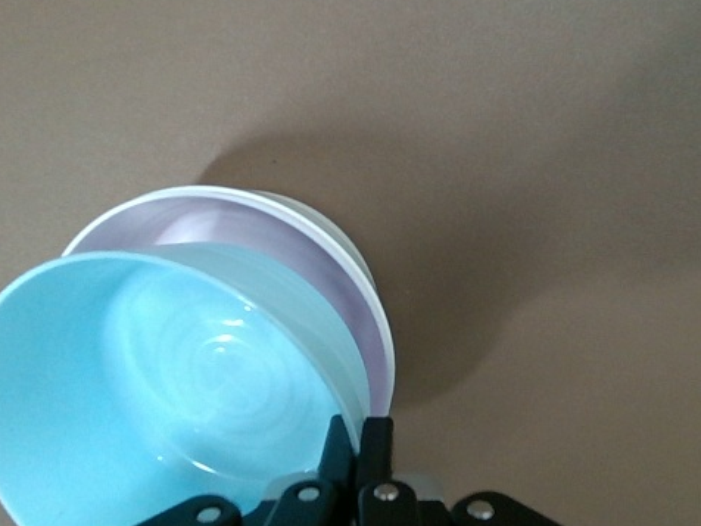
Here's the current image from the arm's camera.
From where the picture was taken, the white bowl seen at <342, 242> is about 213 mm away.
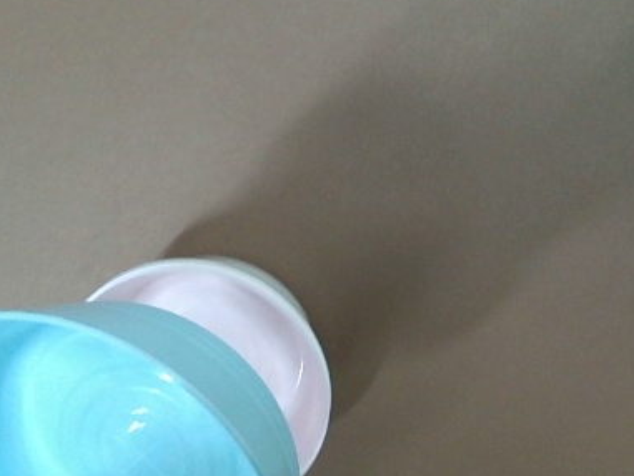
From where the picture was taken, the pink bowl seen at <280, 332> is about 282 mm away.
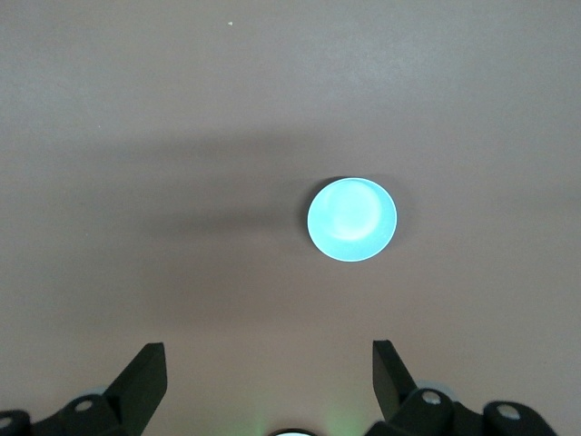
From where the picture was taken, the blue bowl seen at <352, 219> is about 520 mm away.
